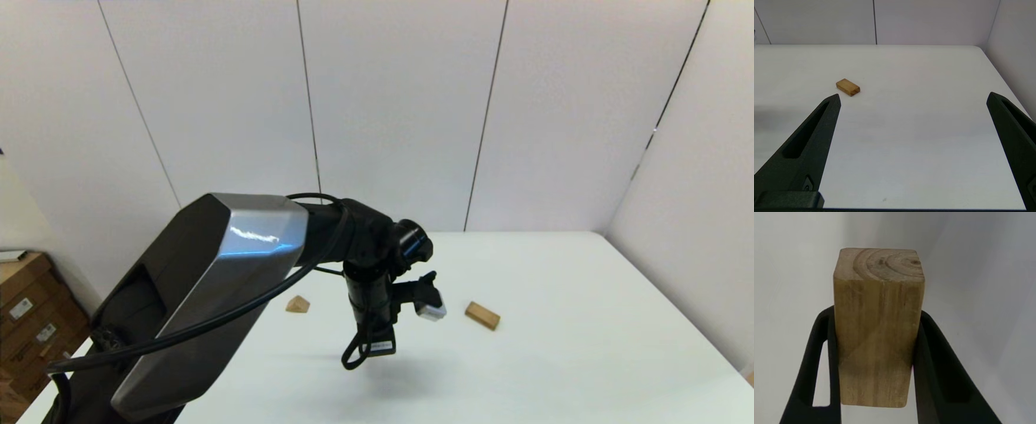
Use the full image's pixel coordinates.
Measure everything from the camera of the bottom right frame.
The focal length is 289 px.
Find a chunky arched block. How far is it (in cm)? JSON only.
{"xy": [877, 329], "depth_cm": 10.1}
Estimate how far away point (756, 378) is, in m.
0.235
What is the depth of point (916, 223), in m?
0.148
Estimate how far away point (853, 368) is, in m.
0.112
